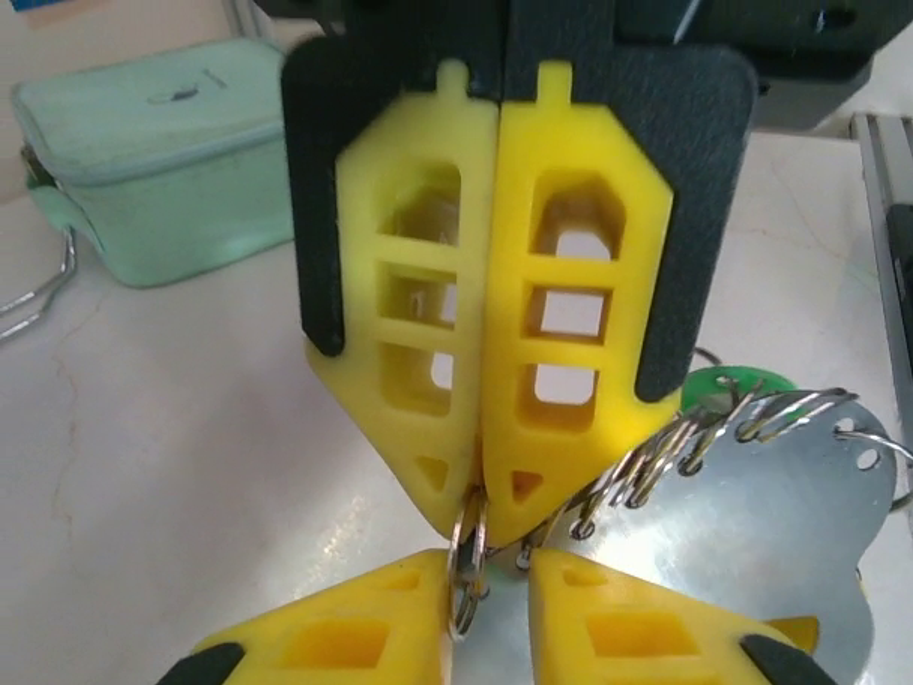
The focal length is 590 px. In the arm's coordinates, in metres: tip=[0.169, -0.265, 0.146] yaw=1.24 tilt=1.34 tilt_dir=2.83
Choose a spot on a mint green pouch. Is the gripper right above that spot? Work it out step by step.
Mint green pouch: pixel (158, 149)
Spot straight below the gripper: (491, 579)
Error right in the picture ≈ -0.207 m
Error up in the picture ≈ 0.315 m
Picture right, in the arm's axes = (cos(yaw), sin(yaw)) = (cos(1.24), sin(1.24)) = (0.325, 0.946)
Picture up, in the arm's axes = (-sin(yaw), cos(yaw)) = (-0.946, 0.325)
Move = error right × picture right + error up × picture up = -0.207 × (0.325, 0.946) + 0.315 × (-0.946, 0.325) = (-0.365, -0.093) m
Target = tip + move = (0.169, -0.265) + (-0.365, -0.093) = (-0.196, -0.358) m
Distance to move = √((-0.365)² + (-0.093)²) = 0.377 m
Lined up (within 0.02 m)? 0.377 ≥ 0.02, so no
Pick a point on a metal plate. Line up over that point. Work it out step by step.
Metal plate: pixel (762, 537)
Spot straight below the gripper: (491, 579)
Error right in the picture ≈ 0.048 m
Error up in the picture ≈ 0.010 m
Picture right, in the arm's axes = (cos(yaw), sin(yaw)) = (cos(1.24), sin(1.24)) = (0.325, 0.946)
Picture up, in the arm's axes = (-sin(yaw), cos(yaw)) = (-0.946, 0.325)
Move = error right × picture right + error up × picture up = 0.048 × (0.325, 0.946) + 0.010 × (-0.946, 0.325) = (0.006, 0.049) m
Target = tip + move = (0.169, -0.265) + (0.006, 0.049) = (0.175, -0.216) m
Distance to move = √(0.006² + 0.049²) = 0.049 m
Lined up to begin with (within 0.02 m)? 0.049 ≥ 0.02, so no
